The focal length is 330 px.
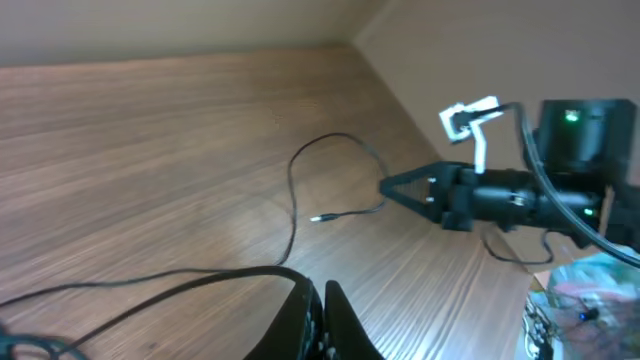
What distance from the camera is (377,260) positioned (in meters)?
0.554

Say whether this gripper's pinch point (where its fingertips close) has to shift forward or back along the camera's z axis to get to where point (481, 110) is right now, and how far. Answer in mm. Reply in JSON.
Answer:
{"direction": "forward", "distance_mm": 238}

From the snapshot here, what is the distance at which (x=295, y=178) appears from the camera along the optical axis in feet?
1.782

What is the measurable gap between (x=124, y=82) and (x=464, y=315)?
69.1 cm

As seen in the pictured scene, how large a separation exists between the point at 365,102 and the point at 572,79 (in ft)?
1.430

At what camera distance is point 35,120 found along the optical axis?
1.203ft

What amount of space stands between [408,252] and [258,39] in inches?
20.28

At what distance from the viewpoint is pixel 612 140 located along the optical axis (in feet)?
0.899

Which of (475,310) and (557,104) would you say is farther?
(475,310)

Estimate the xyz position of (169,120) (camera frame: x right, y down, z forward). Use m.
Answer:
(-0.217, -0.087, 0.464)

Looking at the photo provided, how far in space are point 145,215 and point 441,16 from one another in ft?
2.551

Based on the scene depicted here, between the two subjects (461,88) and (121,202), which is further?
(461,88)

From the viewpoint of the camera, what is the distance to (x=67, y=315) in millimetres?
301

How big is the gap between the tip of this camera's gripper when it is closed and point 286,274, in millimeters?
367

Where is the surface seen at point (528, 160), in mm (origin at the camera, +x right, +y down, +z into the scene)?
(200, -20, 309)

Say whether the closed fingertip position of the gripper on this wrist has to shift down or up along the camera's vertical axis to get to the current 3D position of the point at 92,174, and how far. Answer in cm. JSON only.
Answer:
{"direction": "up", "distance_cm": 4.1}

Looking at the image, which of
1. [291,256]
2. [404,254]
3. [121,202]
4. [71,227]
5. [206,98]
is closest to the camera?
[71,227]

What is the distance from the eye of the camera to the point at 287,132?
0.586 metres

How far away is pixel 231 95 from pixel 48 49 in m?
0.243

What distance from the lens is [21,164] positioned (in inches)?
13.35

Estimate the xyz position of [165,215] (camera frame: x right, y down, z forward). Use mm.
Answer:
(-190, 42, 396)

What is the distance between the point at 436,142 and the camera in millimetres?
888

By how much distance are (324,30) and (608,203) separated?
0.679 meters

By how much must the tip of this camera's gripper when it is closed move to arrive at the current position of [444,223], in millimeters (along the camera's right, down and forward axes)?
(124, 9, 226)

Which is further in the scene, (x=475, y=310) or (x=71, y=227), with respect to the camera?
(x=475, y=310)

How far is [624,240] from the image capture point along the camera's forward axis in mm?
264

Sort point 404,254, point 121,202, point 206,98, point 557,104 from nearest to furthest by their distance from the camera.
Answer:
point 557,104, point 121,202, point 206,98, point 404,254
